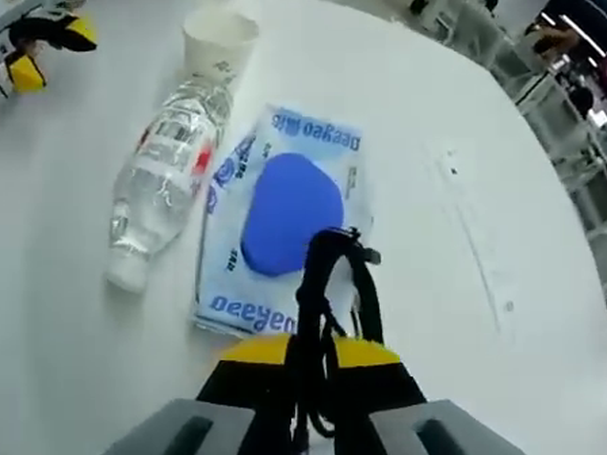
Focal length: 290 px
true distance the point at (415, 46) to the point at (155, 318):
29 in
the point at (331, 72) camera distance:
14 in
depth reading for the point at (415, 251):
11 in
estimated depth of the point at (380, 239):
10 in
